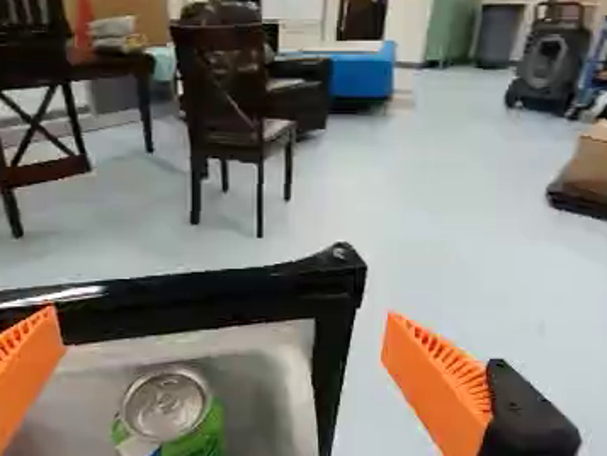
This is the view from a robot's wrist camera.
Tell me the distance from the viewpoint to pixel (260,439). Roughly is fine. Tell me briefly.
Around 29 cm.
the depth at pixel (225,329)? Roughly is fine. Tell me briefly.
25 cm or so.
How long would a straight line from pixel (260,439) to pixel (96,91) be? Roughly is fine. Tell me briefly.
Best guess: 377 cm.
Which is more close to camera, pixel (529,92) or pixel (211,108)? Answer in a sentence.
That's pixel (211,108).
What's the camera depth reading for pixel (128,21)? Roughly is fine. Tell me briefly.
Around 185 cm.
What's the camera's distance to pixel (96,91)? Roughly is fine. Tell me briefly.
332 cm from the camera.
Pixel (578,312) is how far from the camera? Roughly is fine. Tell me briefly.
Approximately 159 cm.
